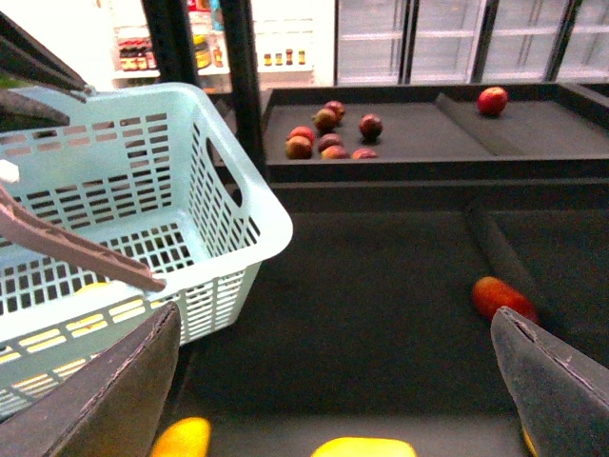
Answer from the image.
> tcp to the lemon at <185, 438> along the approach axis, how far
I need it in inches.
approximately 6.2 in
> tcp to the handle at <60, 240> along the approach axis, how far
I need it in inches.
approximately 4.4 in
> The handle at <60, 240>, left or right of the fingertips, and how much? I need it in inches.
left by 6.0 in
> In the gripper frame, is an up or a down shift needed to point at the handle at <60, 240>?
down
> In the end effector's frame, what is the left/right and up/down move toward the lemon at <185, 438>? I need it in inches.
left by 5.3 in / down by 12.4 in
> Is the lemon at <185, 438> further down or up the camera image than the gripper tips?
down
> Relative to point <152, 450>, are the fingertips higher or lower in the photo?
higher
